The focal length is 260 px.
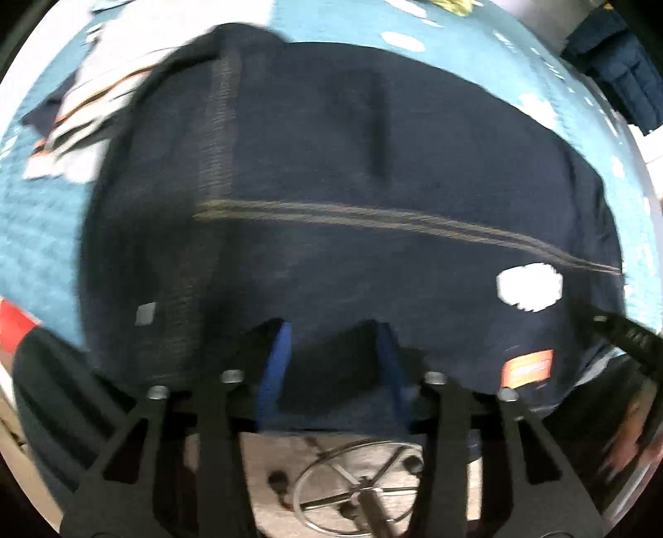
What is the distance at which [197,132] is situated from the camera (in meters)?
0.12

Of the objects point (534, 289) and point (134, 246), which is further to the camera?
point (534, 289)

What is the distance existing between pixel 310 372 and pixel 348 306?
0.04 meters

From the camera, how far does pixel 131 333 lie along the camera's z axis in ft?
0.32

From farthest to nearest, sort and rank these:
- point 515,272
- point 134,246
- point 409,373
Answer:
point 515,272, point 134,246, point 409,373

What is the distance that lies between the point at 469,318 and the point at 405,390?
0.237ft

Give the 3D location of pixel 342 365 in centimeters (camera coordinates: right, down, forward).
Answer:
(0.5, 4.5, 11.0)

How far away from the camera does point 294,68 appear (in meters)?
0.14

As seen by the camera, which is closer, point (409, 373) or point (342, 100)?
point (409, 373)

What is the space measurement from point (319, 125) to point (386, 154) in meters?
0.04

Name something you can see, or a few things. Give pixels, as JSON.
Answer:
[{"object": "dark blue garment", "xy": [613, 70]}, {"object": "light blue bedspread", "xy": [37, 232]}, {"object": "orange tag", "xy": [528, 368]}]

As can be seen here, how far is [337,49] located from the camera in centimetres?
14.7

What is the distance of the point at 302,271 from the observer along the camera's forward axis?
0.11 meters

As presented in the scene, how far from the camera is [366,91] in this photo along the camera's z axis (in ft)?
0.46

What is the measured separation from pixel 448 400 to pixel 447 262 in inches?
3.06

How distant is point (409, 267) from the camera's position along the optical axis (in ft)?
0.39

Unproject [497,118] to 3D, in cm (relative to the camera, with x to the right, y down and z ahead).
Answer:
(14.4, -13.0, 15.9)

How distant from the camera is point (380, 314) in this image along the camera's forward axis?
0.379ft
